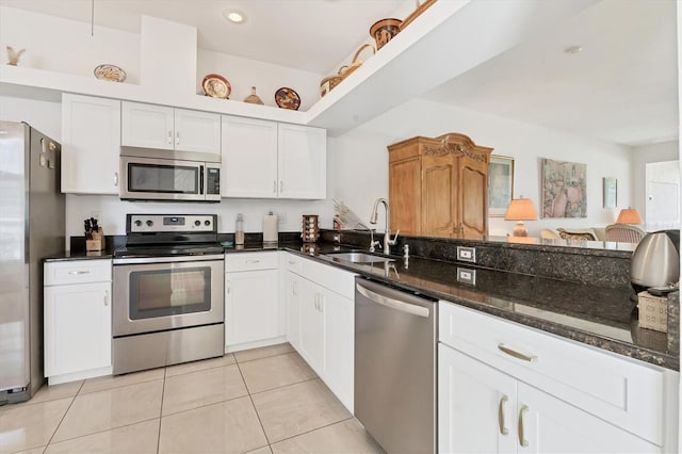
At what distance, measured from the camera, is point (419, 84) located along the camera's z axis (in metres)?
2.16

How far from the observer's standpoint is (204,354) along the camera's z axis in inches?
101

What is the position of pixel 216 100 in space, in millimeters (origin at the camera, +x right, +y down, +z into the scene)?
(-1100, -1119, 2814)

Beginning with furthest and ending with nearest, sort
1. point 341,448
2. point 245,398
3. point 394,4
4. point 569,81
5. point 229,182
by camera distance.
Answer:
point 569,81
point 229,182
point 394,4
point 245,398
point 341,448

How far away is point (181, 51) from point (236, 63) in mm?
650

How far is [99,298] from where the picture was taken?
2.27m

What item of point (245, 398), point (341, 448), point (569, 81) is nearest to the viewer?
point (341, 448)

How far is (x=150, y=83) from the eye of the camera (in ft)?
8.54

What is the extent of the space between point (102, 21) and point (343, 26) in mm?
2061

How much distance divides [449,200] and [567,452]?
10.5ft

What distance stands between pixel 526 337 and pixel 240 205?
114 inches

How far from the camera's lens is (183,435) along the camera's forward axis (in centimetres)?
170

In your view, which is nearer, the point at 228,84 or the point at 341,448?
the point at 341,448

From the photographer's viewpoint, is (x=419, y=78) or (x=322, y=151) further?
(x=322, y=151)

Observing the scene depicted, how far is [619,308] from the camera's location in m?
0.95

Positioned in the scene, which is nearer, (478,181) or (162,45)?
(162,45)

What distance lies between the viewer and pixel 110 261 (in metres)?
2.30

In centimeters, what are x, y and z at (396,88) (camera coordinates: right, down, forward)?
(40, -98, 225)

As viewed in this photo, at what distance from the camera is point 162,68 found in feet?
8.71

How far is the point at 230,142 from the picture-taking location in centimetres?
292

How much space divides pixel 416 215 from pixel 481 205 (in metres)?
1.09

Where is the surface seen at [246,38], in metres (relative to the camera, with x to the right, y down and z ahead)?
(-0.88, -1.75, 2.96)

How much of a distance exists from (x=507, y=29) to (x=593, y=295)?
1.27 m
